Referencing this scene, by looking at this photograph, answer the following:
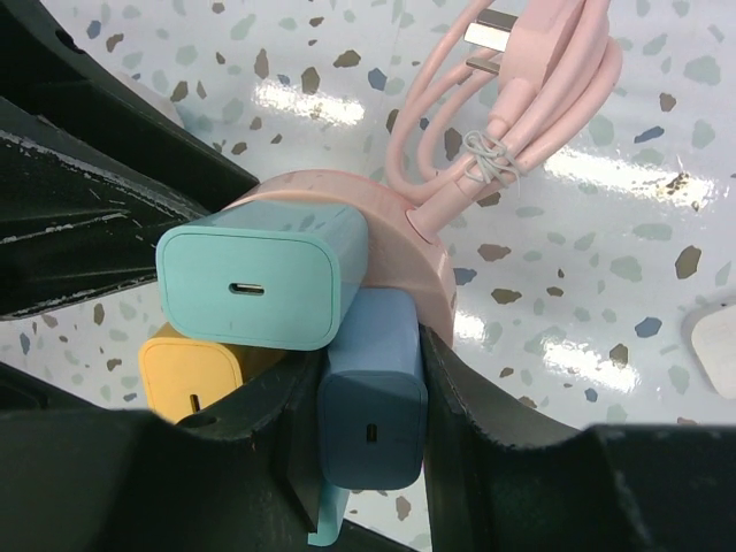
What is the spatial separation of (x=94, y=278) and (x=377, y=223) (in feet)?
0.30

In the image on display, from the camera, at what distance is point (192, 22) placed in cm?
33.6

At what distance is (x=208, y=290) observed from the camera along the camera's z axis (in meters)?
0.10

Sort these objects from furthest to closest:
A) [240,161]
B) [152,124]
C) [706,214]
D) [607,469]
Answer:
1. [240,161]
2. [706,214]
3. [152,124]
4. [607,469]

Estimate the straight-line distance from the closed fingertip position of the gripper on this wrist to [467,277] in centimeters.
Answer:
17.3

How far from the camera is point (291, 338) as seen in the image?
103 millimetres

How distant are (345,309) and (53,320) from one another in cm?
43.6

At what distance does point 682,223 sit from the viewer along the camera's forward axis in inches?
10.59

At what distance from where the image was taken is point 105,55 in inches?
14.25

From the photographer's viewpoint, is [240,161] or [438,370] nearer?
[438,370]

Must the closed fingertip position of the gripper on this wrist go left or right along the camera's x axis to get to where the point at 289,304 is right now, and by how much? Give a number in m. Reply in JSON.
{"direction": "left", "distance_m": 0.018}

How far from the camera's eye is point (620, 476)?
0.03m

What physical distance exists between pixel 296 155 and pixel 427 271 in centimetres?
22.0

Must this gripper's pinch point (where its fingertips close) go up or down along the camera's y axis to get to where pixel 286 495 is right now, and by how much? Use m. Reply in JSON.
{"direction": "down", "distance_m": 0.021}

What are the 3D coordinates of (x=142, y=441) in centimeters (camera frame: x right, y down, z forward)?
(-2.0, 1.3, 3.8)

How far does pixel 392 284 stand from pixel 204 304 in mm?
62

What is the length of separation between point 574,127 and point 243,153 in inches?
10.41

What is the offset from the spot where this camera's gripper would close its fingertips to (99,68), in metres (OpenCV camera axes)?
(-0.092, -0.090, 0.001)

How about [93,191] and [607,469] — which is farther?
[93,191]

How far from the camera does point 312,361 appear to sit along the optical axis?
0.362 ft

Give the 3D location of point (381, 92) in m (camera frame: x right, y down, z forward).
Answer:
(0.003, -0.129, 0.306)

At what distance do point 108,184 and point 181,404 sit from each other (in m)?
0.06

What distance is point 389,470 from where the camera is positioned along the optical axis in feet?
0.38

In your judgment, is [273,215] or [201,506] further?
[273,215]

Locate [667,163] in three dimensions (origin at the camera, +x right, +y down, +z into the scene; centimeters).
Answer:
(17.3, -7.1, 26.6)

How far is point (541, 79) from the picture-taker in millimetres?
137

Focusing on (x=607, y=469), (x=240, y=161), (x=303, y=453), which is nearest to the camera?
(x=607, y=469)
